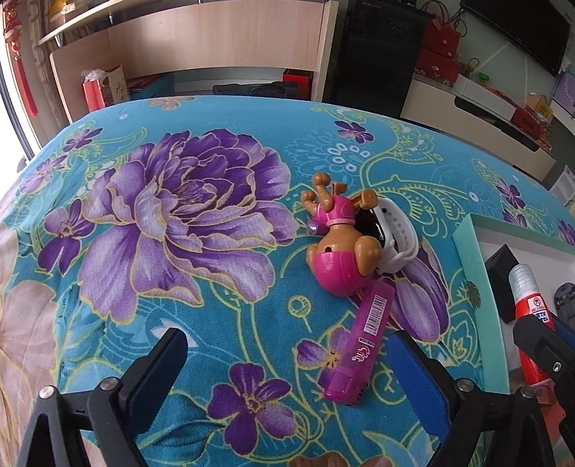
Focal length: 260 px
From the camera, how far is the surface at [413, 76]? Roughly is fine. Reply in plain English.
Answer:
The photo places the surface at [413, 76] at a depth of 957 mm.
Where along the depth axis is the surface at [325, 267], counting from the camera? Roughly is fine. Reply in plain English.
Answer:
The estimated depth of the surface at [325, 267] from the camera is 139 mm.
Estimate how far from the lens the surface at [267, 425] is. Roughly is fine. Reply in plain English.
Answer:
The surface at [267, 425] is at a depth of 100 mm.
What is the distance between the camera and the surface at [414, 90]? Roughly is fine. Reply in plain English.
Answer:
The surface at [414, 90] has a depth from the camera of 974 mm.
